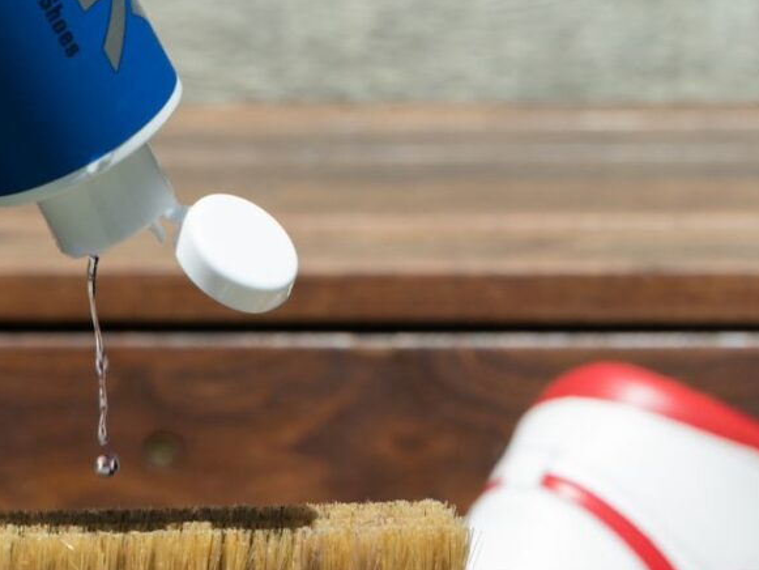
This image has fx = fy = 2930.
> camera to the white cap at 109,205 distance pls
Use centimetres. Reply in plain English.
It's 64.0 centimeters away.
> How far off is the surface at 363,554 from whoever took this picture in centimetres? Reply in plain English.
About 67.1 centimeters.
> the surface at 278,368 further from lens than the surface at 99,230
Yes
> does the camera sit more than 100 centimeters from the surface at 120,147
No
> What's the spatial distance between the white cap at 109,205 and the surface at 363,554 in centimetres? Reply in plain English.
Looks like 10.0 centimeters.
